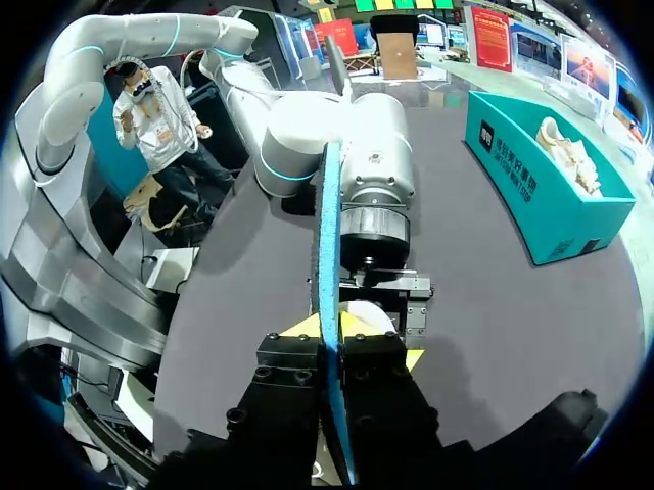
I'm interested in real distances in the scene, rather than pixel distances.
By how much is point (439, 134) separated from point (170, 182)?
1447mm

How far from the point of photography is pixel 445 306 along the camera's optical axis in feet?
0.77

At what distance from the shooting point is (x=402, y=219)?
0.17 m

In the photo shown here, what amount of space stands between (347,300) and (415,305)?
70mm

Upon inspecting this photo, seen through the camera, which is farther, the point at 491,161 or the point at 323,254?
the point at 491,161

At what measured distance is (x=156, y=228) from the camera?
1.31m

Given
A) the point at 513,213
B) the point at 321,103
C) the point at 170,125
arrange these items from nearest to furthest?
the point at 321,103 < the point at 513,213 < the point at 170,125

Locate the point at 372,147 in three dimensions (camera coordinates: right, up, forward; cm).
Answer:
(4.8, 10.2, 23.6)

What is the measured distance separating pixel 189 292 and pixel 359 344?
1.268 ft

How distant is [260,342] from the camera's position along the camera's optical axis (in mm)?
258

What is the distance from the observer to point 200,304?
1.037ft

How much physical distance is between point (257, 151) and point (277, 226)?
0.462ft

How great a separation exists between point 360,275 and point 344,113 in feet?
0.69

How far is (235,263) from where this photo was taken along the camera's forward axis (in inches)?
14.04

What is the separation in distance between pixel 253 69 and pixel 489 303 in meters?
0.58

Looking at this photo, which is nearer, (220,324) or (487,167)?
(220,324)

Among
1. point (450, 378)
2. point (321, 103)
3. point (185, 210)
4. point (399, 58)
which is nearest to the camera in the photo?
point (450, 378)

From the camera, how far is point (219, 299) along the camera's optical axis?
1.036 ft

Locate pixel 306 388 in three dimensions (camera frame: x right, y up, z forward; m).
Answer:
(-0.009, -0.055, 0.063)

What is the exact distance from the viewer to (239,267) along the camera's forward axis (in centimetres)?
34.9

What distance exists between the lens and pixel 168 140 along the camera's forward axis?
2.981 feet

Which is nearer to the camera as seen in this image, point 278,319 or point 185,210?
point 278,319

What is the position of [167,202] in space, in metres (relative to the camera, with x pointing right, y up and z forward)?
(-1.472, 0.287, 1.519)
